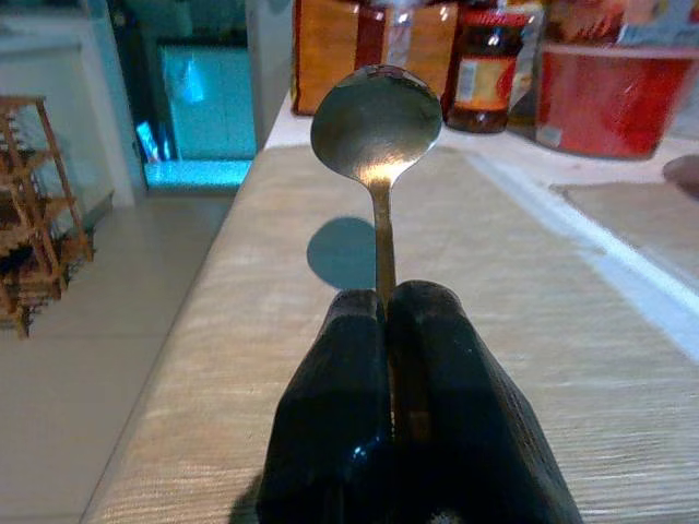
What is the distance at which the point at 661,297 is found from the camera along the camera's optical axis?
7.27 inches

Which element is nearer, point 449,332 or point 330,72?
point 449,332

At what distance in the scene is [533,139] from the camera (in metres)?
0.42

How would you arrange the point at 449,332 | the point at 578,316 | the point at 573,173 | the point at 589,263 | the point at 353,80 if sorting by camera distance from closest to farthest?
1. the point at 449,332
2. the point at 353,80
3. the point at 578,316
4. the point at 589,263
5. the point at 573,173

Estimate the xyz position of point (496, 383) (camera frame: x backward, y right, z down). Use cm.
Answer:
(-6.7, 2.1, 1.8)

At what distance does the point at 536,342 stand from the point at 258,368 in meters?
0.10

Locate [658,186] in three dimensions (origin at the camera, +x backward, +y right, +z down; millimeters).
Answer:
(-313, 211, -55)

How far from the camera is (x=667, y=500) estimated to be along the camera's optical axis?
109 millimetres

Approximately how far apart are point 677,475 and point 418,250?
5.01 inches

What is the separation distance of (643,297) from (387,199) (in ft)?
0.41

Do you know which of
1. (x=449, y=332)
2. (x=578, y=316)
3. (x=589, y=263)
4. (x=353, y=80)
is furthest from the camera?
(x=589, y=263)

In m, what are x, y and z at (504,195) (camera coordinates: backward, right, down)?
(-0.282, 0.093, -0.043)

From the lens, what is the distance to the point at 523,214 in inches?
10.16

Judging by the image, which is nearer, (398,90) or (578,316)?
(398,90)

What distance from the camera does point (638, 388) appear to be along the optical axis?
0.457ft

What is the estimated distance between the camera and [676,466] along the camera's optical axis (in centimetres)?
11.6

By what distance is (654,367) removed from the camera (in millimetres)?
148

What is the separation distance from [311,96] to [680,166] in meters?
0.34

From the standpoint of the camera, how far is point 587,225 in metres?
0.25

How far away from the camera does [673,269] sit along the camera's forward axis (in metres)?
0.21

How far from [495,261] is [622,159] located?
0.24 metres

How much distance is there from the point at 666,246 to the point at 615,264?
0.04 metres

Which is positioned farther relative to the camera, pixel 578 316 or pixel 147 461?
pixel 578 316
